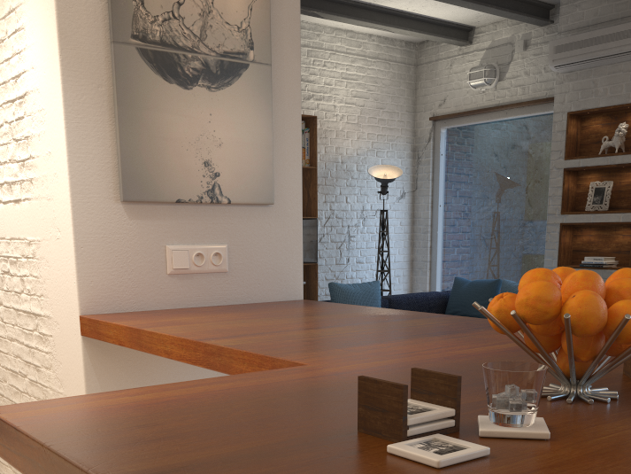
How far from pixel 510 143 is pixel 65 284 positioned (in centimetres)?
550

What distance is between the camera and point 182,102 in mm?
3012

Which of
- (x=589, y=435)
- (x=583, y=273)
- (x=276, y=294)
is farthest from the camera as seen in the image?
(x=276, y=294)

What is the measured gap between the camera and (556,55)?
260 inches

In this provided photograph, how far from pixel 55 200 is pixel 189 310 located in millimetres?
610

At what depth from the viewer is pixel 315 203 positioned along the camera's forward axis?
23.3 feet

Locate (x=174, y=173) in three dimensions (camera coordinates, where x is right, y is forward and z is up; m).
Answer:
(-0.52, 2.99, 0.23)

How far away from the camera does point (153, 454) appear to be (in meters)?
0.97

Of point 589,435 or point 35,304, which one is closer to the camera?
point 589,435

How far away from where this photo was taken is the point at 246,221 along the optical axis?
320 cm

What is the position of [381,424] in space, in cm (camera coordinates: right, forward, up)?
(9, 105, -26)

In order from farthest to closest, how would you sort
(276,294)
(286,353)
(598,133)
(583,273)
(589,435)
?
(598,133), (276,294), (286,353), (583,273), (589,435)

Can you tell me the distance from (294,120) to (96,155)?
87 cm

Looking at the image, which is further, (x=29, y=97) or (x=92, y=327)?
(x=29, y=97)

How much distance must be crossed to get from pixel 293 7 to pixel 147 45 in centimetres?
69

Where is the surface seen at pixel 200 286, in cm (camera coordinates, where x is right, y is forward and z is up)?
(-45, 307, -19)

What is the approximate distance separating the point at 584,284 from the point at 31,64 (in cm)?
236

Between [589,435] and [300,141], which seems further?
[300,141]

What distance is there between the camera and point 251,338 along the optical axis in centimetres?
211

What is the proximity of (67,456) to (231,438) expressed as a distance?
0.22 meters

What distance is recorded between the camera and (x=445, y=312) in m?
7.18

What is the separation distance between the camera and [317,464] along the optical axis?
0.93 meters

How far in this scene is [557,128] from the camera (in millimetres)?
6806
